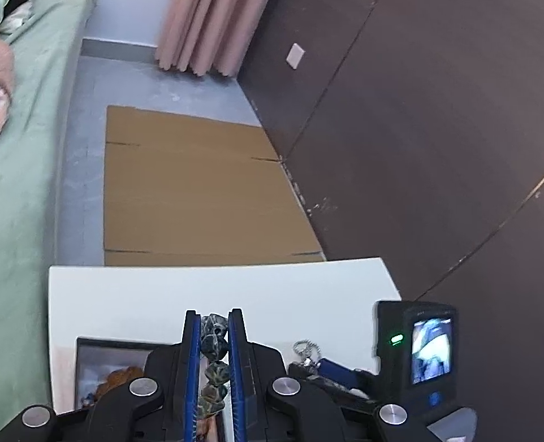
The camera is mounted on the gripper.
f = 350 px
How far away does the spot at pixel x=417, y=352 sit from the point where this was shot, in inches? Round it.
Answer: approximately 8 in
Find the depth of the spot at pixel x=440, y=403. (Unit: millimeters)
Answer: approximately 201 mm
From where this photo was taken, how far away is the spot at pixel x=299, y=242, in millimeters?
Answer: approximately 1157 mm
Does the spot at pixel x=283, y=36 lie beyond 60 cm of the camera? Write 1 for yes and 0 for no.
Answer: 1
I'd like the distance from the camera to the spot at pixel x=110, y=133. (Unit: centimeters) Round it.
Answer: approximately 111 cm
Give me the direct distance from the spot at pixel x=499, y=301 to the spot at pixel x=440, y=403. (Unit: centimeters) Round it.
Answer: approximately 59 cm
